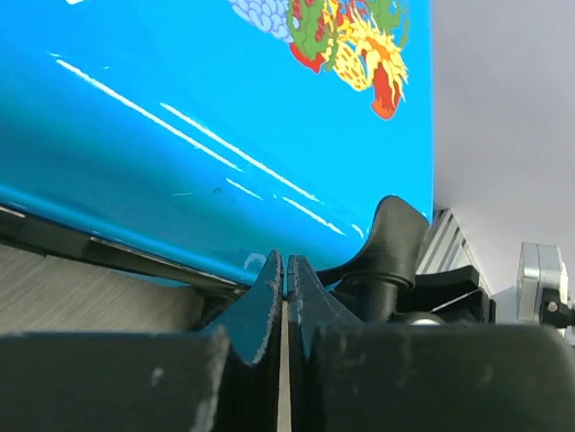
i need the depth for the point at (x=140, y=82)
143mm
What depth would a depth sensor at the camera report for the point at (x=410, y=90)?
288mm
In this picture, how far from the camera is the point at (x=200, y=82)?
161mm
